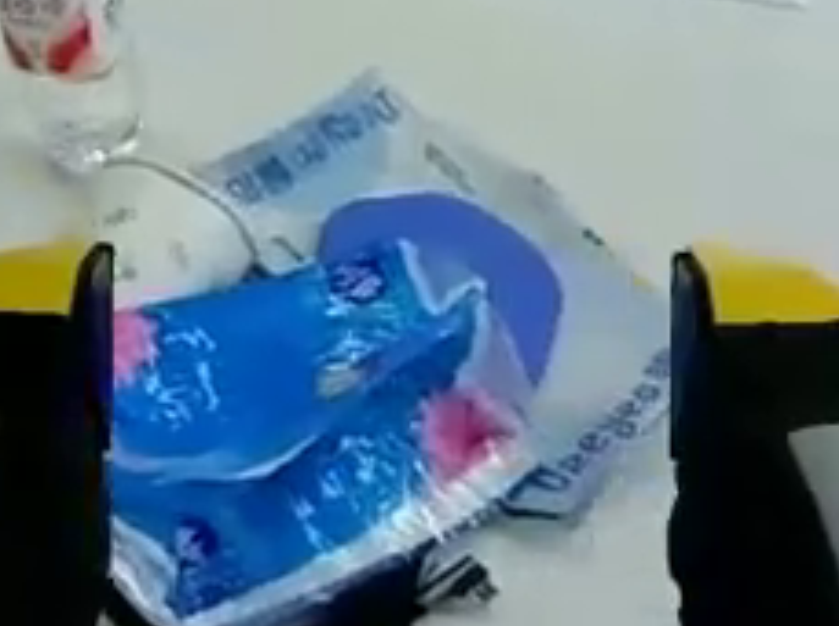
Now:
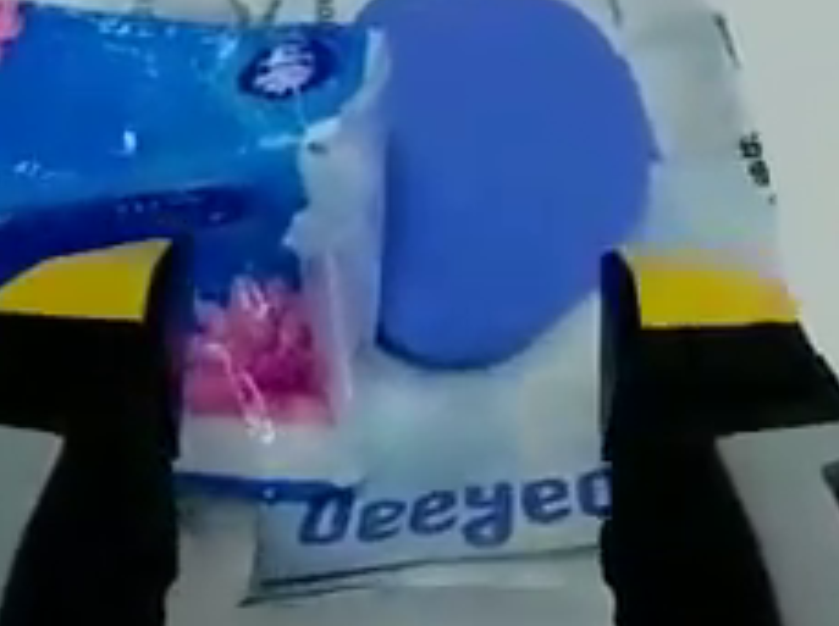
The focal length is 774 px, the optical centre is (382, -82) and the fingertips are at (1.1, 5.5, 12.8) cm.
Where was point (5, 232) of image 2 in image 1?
[305, 454]
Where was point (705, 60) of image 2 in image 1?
[539, 202]
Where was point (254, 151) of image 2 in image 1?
[417, 327]
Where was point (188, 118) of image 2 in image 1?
[363, 329]
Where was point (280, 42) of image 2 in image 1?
[345, 267]
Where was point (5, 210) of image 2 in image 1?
[316, 429]
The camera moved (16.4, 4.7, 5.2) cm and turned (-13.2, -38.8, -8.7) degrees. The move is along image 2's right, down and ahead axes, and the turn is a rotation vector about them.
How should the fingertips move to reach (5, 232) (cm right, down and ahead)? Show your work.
Same point in image 1: (305, 454)
Lens distortion: noticeable, but triangulation still works here
Corrected for the turn = (305, 454) rotated by (13.2, 38.8, 8.7) degrees = (782, 295)
Parallax in x = 782 − 5 = 777 px
Pixels from centre = 782 − 382 = 400 px
Depth = (focal length × move right − pixels from centre × move ahead) / parallax = (774 × 16.4 − 400 × 5.2) / 777 = (12693.6 − 2080) / 777 = 10613.6 / 777 = 13.7 cm
Right of the camera ≈ -7.9 cm
Down from the camera ≈ 6.5 cm
Offset = (right, down, depth) − fingertips = (-7.9, 6.5, 13.7) − (1.1, 5.5, 12.8) = (-9.0, 1.0, 0.9) cm
Is that point where the fingertips would close? no
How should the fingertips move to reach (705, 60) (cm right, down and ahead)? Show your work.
Same point in image 1: (539, 202)
Lens distortion: noticeable, but triangulation still works here
Corrected for the turn = (539, 202) rotated by (13.2, 38.8, 8.7) degrees = (1198, 168)
Parallax in x = 1198 − 705 = 493 px
Pixels from centre = 1198 − 382 = 816 px
Depth = (focal length × move right − pixels from centre × move ahead) / parallax = (774 × 16.4 − 816 × 5.2) / 493 = (12693.6 − 4243.2) / 493 = 8450.4 / 493 = 17.1 cm
Right of the camera ≈ 7.7 cm
Down from the camera ≈ 3.4 cm
Offset = (right, down, depth) − fingertips = (7.7, 3.4, 17.1) − (1.1, 5.5, 12.8) = (6.6, -2.1, 4.3) cm
Is that point where the fingertips would close? no
